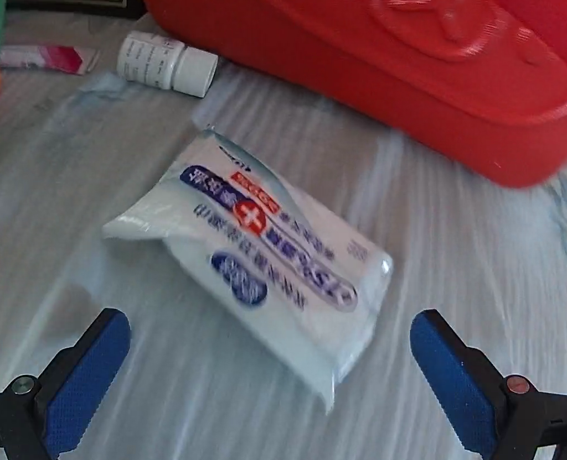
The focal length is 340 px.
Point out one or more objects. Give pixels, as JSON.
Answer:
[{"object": "wipes packet", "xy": [266, 254]}]

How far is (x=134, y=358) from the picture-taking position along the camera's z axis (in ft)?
0.343

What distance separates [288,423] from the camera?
0.110 m

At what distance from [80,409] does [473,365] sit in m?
0.105

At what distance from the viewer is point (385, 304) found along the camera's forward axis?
0.474 feet

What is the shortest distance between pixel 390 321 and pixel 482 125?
11.7cm

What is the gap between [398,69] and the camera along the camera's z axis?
0.146m

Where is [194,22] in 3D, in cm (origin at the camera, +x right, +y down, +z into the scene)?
(-4.6, -10.7, 14.8)

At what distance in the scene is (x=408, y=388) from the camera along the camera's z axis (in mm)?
129

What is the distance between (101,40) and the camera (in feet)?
0.550

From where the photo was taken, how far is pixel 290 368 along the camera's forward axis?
0.120 m

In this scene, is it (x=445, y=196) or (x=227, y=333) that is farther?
(x=445, y=196)

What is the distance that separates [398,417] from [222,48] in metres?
0.197

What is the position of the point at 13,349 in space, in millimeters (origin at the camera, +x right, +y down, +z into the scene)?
(-97, 45, 89)

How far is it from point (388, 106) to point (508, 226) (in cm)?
12.2

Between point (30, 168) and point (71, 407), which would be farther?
point (30, 168)

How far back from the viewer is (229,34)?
151 mm
